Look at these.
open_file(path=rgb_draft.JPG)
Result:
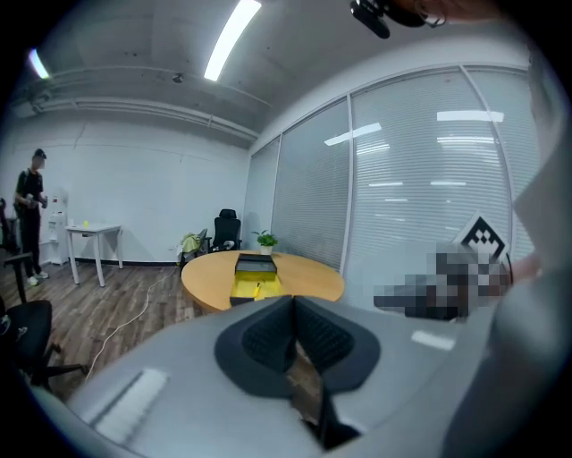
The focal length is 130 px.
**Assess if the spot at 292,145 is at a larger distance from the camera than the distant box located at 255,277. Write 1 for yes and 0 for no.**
1

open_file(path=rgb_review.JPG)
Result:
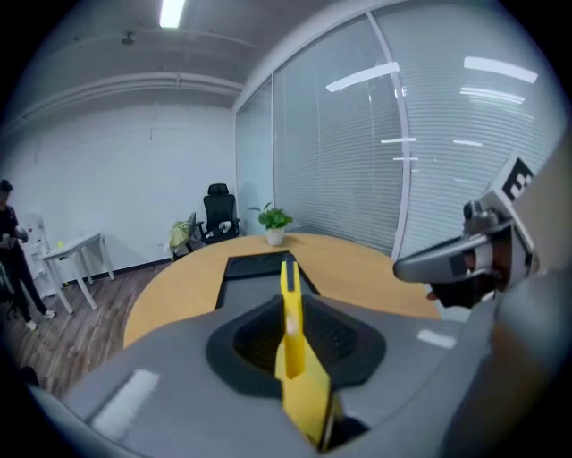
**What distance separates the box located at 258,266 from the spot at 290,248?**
Straight line: 0.33 meters.

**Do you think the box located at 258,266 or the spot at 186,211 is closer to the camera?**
The box located at 258,266, it seems.

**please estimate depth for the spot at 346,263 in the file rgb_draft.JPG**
That's 0.98 meters.

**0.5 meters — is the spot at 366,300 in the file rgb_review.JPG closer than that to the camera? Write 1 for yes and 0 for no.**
1

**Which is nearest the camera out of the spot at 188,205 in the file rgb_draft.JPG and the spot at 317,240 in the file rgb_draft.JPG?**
Going with the spot at 317,240 in the file rgb_draft.JPG.

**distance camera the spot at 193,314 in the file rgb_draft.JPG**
1.10 meters or so.

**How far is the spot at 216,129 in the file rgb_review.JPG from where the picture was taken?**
1.84 meters.

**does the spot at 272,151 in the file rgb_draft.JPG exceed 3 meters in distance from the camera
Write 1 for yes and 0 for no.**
0

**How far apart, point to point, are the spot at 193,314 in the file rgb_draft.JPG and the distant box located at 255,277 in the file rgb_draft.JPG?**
roughly 1.16 meters

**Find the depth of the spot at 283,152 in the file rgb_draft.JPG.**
Somewhere near 1.72 meters.

